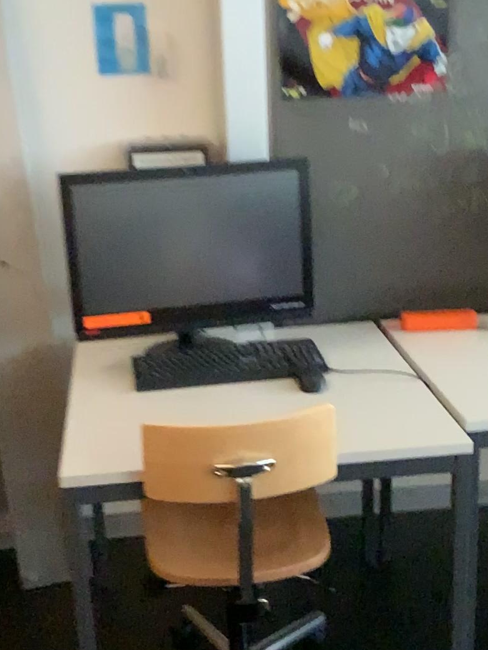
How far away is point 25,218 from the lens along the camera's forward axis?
8.66 ft

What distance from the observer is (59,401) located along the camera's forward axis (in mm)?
2674

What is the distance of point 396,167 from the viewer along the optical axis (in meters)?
2.61

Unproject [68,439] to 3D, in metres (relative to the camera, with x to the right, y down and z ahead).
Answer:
(-0.36, 0.23, 2.02)

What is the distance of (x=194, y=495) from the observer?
1.86 m

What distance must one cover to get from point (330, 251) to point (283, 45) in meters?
0.54

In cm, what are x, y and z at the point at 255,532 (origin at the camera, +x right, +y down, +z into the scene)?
(2, 44, 208)

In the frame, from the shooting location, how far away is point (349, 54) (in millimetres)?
2501

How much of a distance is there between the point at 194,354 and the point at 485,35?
1087mm

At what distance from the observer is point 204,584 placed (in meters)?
2.09

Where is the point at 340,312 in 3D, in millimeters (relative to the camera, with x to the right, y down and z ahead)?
(258, -33, 2678)

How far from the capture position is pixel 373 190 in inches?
103

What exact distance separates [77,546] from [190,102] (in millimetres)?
1247

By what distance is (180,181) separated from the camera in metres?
2.33

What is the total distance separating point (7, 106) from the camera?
260 centimetres
